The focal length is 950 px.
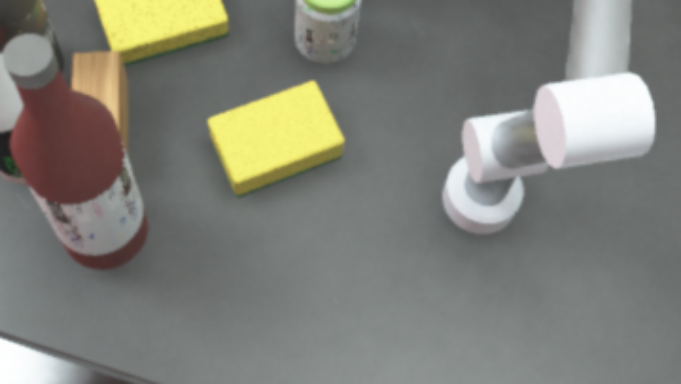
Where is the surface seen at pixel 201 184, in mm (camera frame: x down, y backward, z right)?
(-7, -882, -128)

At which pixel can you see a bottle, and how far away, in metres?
(74, 161), 0.663 metres

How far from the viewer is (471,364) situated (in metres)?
0.832

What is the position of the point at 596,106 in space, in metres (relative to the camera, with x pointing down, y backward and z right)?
(-0.052, -0.573, 0.155)

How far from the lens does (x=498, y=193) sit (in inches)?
32.53

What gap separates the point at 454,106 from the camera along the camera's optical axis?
3.051 feet

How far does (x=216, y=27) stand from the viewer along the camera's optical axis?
3.026 ft

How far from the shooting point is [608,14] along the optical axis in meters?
0.643

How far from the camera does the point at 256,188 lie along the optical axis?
0.877 meters

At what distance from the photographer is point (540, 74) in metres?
0.950

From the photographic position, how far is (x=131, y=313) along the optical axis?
83.2 centimetres

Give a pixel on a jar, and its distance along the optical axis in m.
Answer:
[328, 10], 0.853 m
